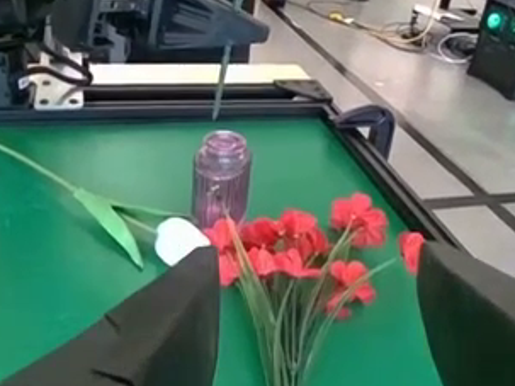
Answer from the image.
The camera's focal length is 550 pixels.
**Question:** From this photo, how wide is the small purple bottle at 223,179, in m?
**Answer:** 0.042m.

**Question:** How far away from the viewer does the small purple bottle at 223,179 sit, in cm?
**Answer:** 42.2cm.

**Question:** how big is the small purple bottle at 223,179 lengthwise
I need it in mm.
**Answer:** 69mm.

